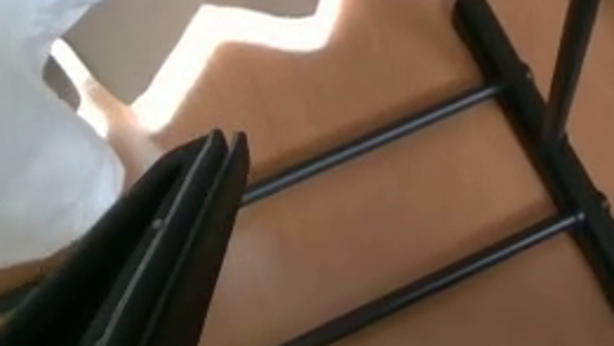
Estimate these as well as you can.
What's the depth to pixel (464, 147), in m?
0.795 meters
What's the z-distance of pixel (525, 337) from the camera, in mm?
709 millimeters
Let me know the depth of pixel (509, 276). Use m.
0.734 meters
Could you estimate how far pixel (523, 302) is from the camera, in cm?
72.2 centimeters
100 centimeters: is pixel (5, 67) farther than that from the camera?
nope
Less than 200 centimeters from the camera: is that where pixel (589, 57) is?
yep
